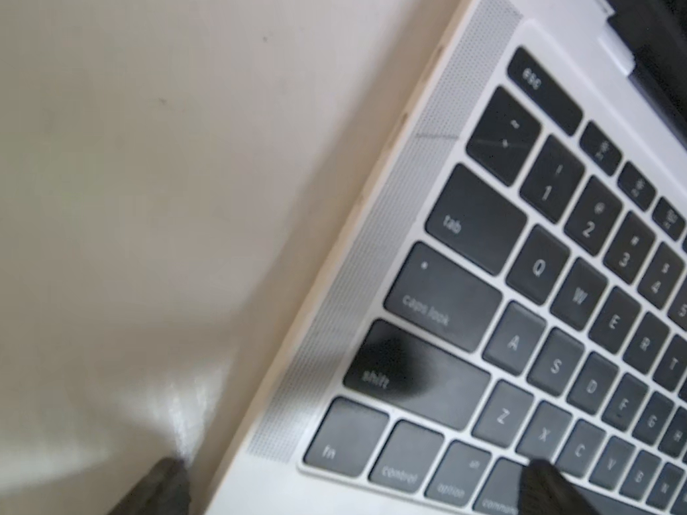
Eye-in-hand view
Prompt: remaining gripper advance to the laptop?
Response: The laptop: 4.4 centimeters.

Prompt: Which way should I jog the tool to line it up with the laptop, left or right?
Response: From what I can see, right.

Prompt: What's the image-vertical offset of the laptop from the gripper's line in the wrist camera?
Response: The laptop is 1.5 centimeters up.

